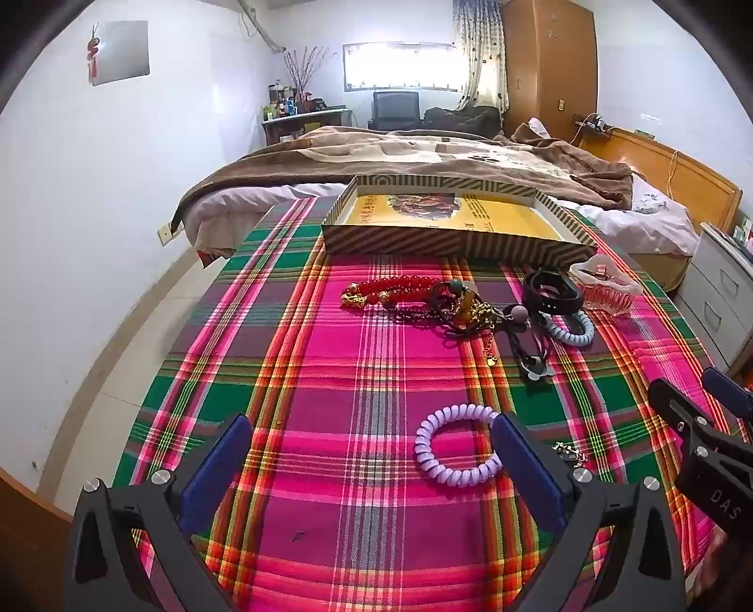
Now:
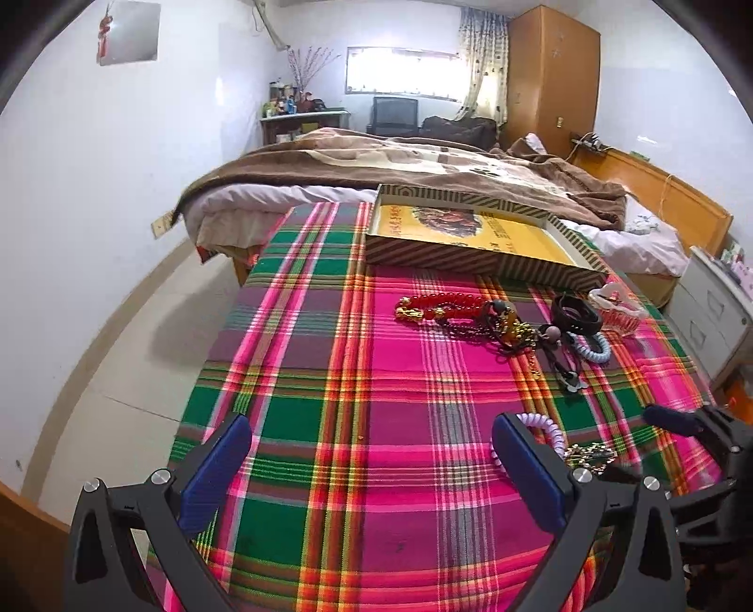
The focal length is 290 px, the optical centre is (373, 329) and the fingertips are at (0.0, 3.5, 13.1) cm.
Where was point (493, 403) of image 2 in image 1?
[431, 391]
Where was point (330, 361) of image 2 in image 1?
[268, 349]
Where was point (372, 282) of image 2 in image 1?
[328, 271]
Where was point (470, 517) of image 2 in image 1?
[378, 517]
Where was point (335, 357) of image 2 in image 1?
[273, 345]
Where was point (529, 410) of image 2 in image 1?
[474, 400]
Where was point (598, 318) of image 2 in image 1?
[577, 294]
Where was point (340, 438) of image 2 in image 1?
[261, 423]
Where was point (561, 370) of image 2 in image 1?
[522, 355]
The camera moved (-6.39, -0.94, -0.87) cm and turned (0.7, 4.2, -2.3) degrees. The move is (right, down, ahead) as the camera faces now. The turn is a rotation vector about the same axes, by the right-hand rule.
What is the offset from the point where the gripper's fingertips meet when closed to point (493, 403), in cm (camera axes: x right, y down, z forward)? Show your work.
Same point in image 1: (431, 391)
Lens distortion: too large to triangulate
Depth by eye ≈ 18.9 cm
Right of the camera ≈ 8.5 cm
Down from the camera ≈ 5.2 cm
Offset = (right, down, depth) - fingertips = (8.5, 5.2, 18.9) - (0.0, 3.5, 13.1) = (8.5, 1.7, 5.8) cm
Is that point where the fingertips would close? no
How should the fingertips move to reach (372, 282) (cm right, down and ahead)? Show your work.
Same point in image 1: (328, 271)
Lens distortion: small
With the camera's turn undone = (328, 271) rotated by (-0.7, -4.2, 2.3) degrees = (308, 272)
Shift in x = 308 - 372 = -64 px
Pixels from centre = 308 - 373 = -65 px
Depth = (focal length · move right - pixels from centre · move ahead) / shift = (290 · (-6.39) - (-65) · (-0.87)) / (-64) = (-1853.1 - 56.55) / (-64) = -1909.65 / (-64) = 29.8 cm
Right of the camera = (x - centre x) · depth / focal length = (372 - 373) · 29.8 / 290 = -0.1 cm
Down from the camera = (y - centre y) · depth / focal length = (282 - 329) · 29.8 / 290 = -4.8 cm
Offset = (right, down, depth) - fingertips = (-0.1, -4.8, 29.8) - (0.0, 3.5, 13.1) = (-0.1, -8.3, 16.7) cm
Is that point where the fingertips would close? no
